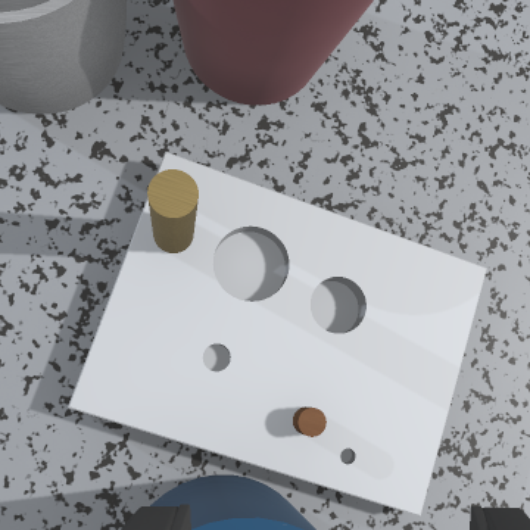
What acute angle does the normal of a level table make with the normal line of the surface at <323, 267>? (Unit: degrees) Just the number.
0
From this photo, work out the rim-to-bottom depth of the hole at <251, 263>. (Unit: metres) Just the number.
0.01
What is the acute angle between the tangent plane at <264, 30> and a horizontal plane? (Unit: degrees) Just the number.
84
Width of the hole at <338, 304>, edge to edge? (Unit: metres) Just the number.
0.02
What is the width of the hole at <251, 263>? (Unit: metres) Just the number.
0.03
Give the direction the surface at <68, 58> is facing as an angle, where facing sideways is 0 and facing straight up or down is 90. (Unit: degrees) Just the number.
2
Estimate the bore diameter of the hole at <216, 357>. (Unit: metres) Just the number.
0.01
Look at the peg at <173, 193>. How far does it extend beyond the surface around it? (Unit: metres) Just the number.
0.06
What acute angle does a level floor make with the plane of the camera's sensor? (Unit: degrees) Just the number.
11
